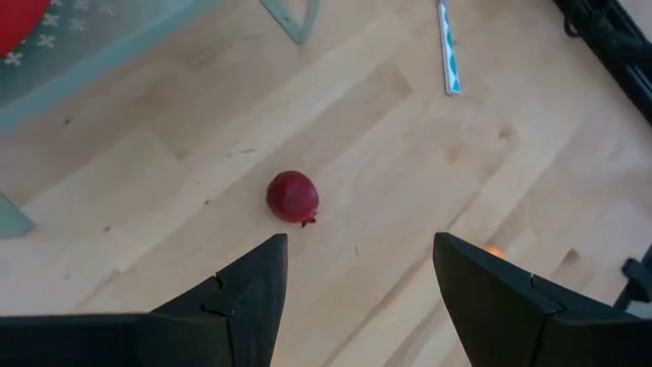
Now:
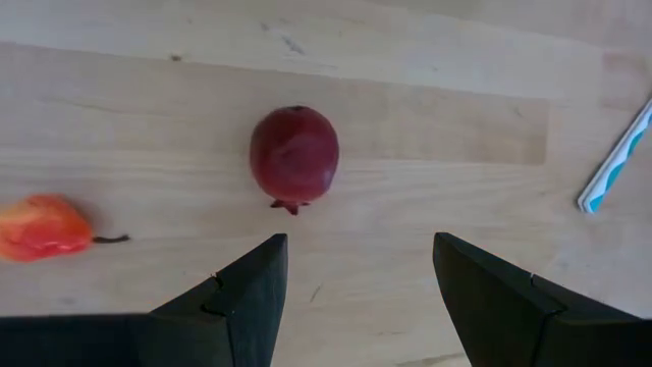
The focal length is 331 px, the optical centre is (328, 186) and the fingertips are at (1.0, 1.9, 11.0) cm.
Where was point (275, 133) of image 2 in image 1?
[277, 195]
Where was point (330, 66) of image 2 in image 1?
[272, 144]
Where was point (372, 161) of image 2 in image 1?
[328, 168]
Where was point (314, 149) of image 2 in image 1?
[298, 187]
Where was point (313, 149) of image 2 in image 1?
[297, 188]
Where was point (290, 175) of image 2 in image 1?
[297, 206]
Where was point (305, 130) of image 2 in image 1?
[288, 184]
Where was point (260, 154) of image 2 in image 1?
[278, 209]
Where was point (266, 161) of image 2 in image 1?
[283, 209]
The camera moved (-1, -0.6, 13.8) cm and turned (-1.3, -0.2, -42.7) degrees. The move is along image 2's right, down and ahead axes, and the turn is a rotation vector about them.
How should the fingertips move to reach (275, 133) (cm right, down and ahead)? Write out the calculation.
Match in image 1: (277, 195)
Lens distortion: small, but the parallax is too slight for a reliable depth
Depth ≈ 15.8 cm
Right of the camera = (x − centre x) × depth / focal length = (275 − 328) × 15.8 / 331 = -2.5 cm
Down from the camera = (y − centre y) × depth / focal length = (133 − 186) × 15.8 / 331 = -2.5 cm
From the fingertips = (right, down, depth) − fingertips = (-2.5, -2.5, 15.8) − (1.0, 1.9, 11.0) = (-3.5, -4.4, 4.8) cm
Between the fingers? no
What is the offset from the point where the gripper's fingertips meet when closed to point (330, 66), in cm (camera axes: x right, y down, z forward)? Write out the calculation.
Match in image 1: (272, 144)
Lens distortion: small
Without the rotation = (272, 144) rotated by (1.3, 0.2, 42.7) degrees = (319, 110)
Parallax in y = 110 − 66 = 44 px
Pixels from centre = 110 − 186 = -76 px
Depth = (focal length × move down − pixels from centre × move ahead) / parallax = (331 × (-0.6) − (-76) × 13.8) / 44 = (-198.6 − (-1048.8)) / 44 = 850.2 / 44 = 19.3 cm
Right of the camera = (x − centre x) × depth / focal length = (330 − 328) × 19.3 / 331 = 0.1 cm
Down from the camera = (y − centre y) × depth / focal length = (66 − 186) × 19.3 / 331 = -7.0 cm
From the fingertips = (right, down, depth) − fingertips = (0.1, -7.0, 19.3) − (1.0, 1.9, 11.0) = (-0.9, -8.9, 8.3) cm
Between the fingers? no
